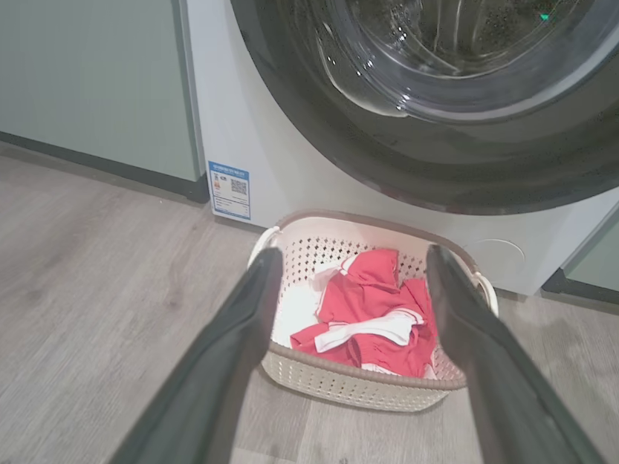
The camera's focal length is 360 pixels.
Of the clothes at <368, 306> and the basket at <365, 382>, the camera is closer to the basket.
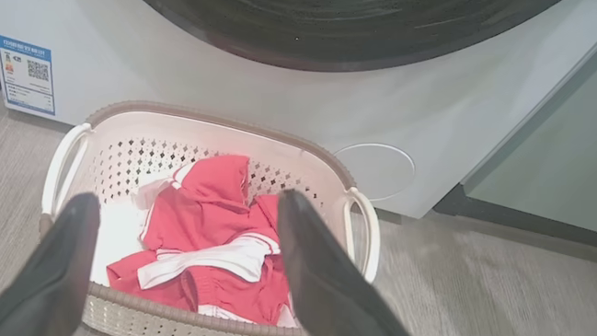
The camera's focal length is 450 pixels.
Of the blue sticker at <26, 72> and the surface at <69, 233>, the camera is closer to the surface at <69, 233>.
